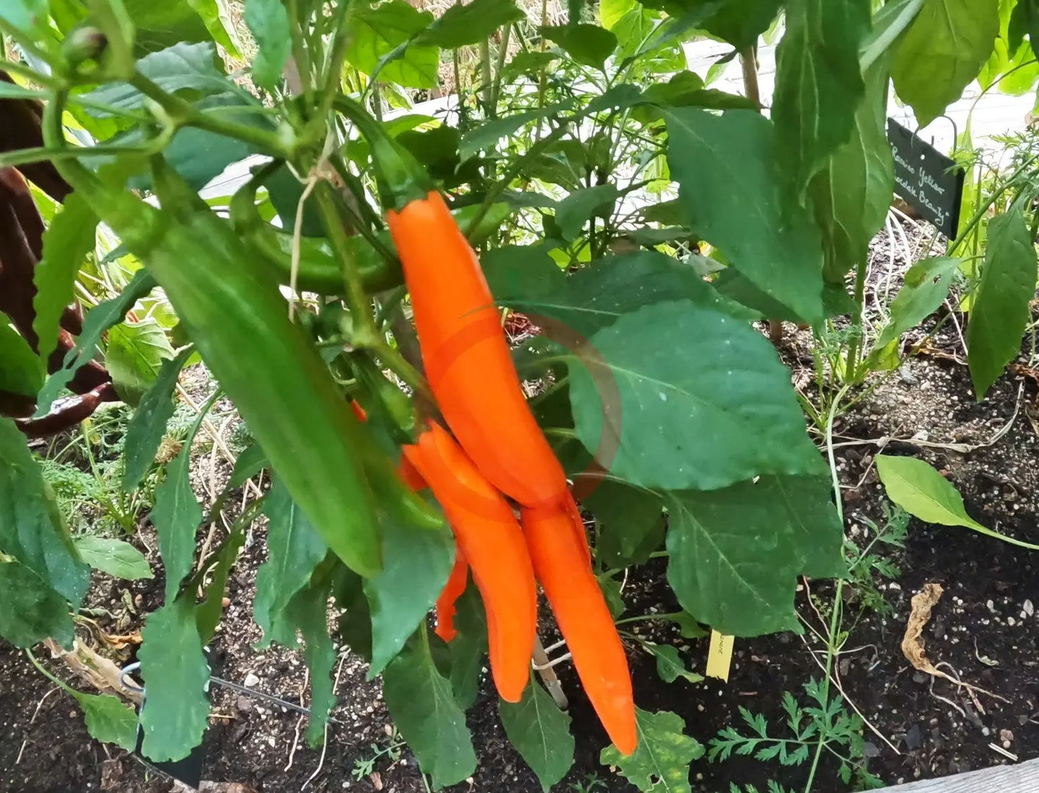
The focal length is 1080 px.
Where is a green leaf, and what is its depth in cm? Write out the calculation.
Pixel: (689, 400)
Edges: (571, 369), (814, 444)
Apparent size = sqrt((814 - 571)**2 + (444 - 369)**2) = 254 px
Actual size ~ 9.5 cm
Depth = focal length * actual size / apparent size = 1080 * 9.5 / 254 = 40.4 cm
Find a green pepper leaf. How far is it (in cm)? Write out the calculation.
Pixel: (61, 267)
Edges: (41, 357), (80, 196)
Apparent size = sqrt((80 - 41)**2 + (357 - 196)**2) = 166 px
Actual size ~ 6.5 cm
Depth = focal length * actual size / apparent size = 1080 * 6.5 / 166 = 42.3 cm
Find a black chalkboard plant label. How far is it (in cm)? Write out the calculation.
Pixel: (926, 179)
Edges: (889, 119), (956, 232)
Apparent size = sqrt((956 - 889)**2 + (232 - 119)**2) = 131 px
Actual size ~ 10.6 cm
Depth = focal length * actual size / apparent size = 1080 * 10.6 / 131 = 87.4 cm
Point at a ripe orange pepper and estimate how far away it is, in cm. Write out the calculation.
Pixel: (471, 355)
Edges: (408, 203), (533, 505)
Apparent size = sqrt((533 - 408)**2 + (505 - 203)**2) = 327 px
Actual size ~ 12.5 cm
Depth = focal length * actual size / apparent size = 1080 * 12.5 / 327 = 41.3 cm
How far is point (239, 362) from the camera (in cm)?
38.2
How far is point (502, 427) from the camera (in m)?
0.415
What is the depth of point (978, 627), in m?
0.802
